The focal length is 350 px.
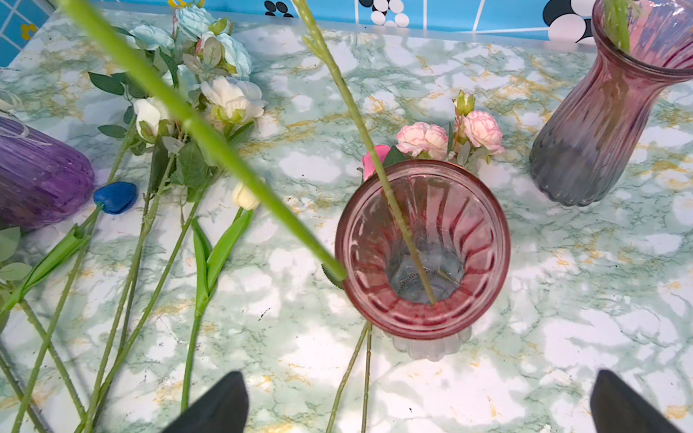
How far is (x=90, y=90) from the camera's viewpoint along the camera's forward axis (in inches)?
24.16

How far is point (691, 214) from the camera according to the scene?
36.2cm

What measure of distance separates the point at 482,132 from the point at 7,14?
0.843m

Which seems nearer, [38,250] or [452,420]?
[452,420]

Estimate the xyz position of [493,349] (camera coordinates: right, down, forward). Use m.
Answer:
(0.156, 0.129, 0.358)

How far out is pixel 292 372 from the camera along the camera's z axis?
1.282ft

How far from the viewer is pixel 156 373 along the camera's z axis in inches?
16.48

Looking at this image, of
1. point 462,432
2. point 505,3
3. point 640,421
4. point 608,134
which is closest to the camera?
point 640,421

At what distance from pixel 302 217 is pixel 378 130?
6.07 inches

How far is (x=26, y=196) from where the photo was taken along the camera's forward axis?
47.7 cm

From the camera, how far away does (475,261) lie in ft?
0.663

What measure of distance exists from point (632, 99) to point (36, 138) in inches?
24.69

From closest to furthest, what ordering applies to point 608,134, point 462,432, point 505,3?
point 608,134
point 462,432
point 505,3

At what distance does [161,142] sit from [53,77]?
29.0 cm

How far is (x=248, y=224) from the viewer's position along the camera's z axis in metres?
0.457

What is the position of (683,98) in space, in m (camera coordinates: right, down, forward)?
(0.482, -0.157, 0.419)

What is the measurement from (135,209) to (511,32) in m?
0.608

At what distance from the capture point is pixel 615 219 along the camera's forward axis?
14.92 inches

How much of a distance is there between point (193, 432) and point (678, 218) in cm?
51.4

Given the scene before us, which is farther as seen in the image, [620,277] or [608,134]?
[620,277]

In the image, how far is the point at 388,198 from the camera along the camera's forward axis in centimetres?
21.8

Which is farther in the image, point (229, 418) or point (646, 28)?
point (646, 28)

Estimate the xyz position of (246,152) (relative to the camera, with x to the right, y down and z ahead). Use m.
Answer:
(-0.132, -0.085, 0.516)
